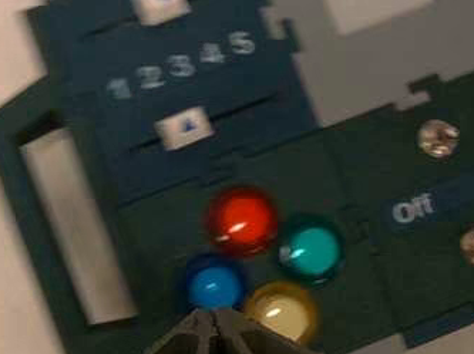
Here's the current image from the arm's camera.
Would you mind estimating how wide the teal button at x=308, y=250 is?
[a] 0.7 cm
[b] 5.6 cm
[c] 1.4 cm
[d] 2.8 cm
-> [d] 2.8 cm
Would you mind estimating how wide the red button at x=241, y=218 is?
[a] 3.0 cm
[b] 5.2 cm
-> [a] 3.0 cm
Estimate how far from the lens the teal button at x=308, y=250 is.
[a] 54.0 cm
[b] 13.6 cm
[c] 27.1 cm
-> [c] 27.1 cm
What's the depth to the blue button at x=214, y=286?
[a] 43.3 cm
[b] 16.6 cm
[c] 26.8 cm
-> [c] 26.8 cm
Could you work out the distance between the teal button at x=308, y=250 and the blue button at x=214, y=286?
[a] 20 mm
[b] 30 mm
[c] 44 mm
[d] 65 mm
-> [c] 44 mm
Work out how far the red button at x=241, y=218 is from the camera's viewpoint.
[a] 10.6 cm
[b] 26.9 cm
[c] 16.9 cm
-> [b] 26.9 cm
